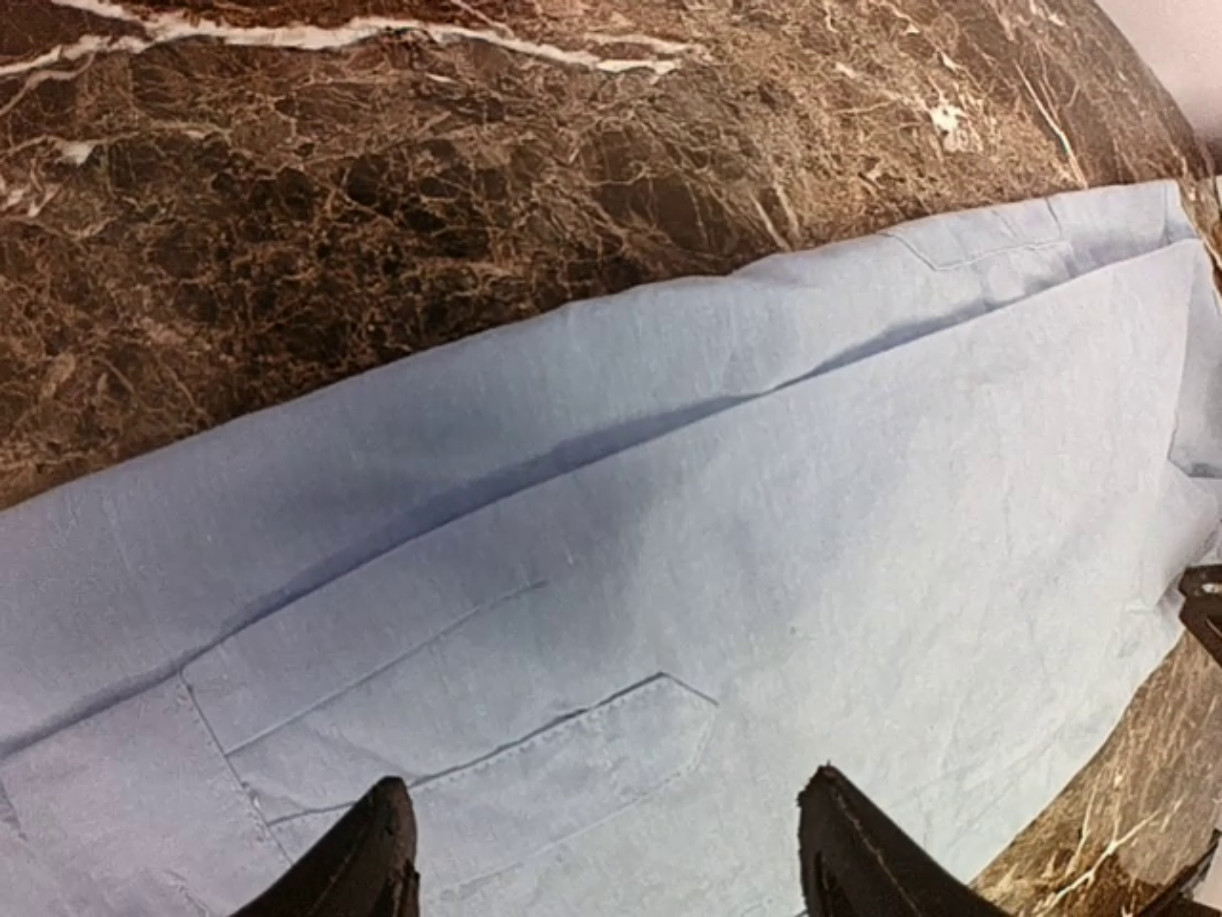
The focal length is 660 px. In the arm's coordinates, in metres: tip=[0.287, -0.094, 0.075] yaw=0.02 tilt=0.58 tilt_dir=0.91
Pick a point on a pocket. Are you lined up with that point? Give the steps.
Pocket: at (541, 791)
Where the gripper would land: (525, 712)
Gap right in the picture ≈ 0.004 m
Gap up in the picture ≈ -0.021 m
Picture right, in the arm's axes = (cos(yaw), sin(yaw)) = (cos(0.02), sin(0.02)) = (1.000, 0.020)
Picture up, in the arm's axes = (-sin(yaw), cos(yaw)) = (-0.020, 1.000)
Move = gap right · picture right + gap up · picture up = 0.004 · (1.000, 0.020) + (-0.021) · (-0.020, 1.000) = (0.004, -0.021) m
Target = tip + move = (0.287, -0.094) + (0.004, -0.021) = (0.291, -0.115) m
Distance to move = √(0.004² + (-0.021)²) = 0.021 m
Lined up (within 0.02 m)? 0.021 ≥ 0.02, so no
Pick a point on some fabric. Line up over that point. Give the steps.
Fabric: at (596, 568)
Where the gripper would land: (525, 712)
Gap right in the picture ≈ 0.018 m
Gap up in the picture ≈ 0.031 m
Picture right, in the arm's axes = (cos(yaw), sin(yaw)) = (cos(0.02), sin(0.02)) = (1.000, 0.020)
Picture up, in the arm's axes = (-sin(yaw), cos(yaw)) = (-0.020, 1.000)
Move = gap right · picture right + gap up · picture up = 0.018 · (1.000, 0.020) + 0.031 · (-0.020, 1.000) = (0.017, 0.031) m
Target = tip + move = (0.287, -0.094) + (0.017, 0.031) = (0.304, -0.063) m
Distance to move = √(0.017² + 0.031²) = 0.035 m
Lined up before moving (within 0.02 m)? 0.035 ≥ 0.02, so no
